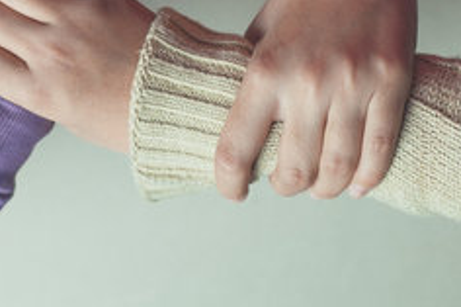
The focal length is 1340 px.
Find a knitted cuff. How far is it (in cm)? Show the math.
Location: (184, 104)
Edges: (170, 196), (196, 24)
Apparent size = √((196 − 170)² + (196 − 24)²) = 174 px
Real size ≈ 8.2 cm
Distance = focal length × real size / apparent size = 1340 × 8.2 / 174 = 63.1 cm
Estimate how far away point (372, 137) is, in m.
0.615
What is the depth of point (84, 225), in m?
0.838
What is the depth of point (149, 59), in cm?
62.4
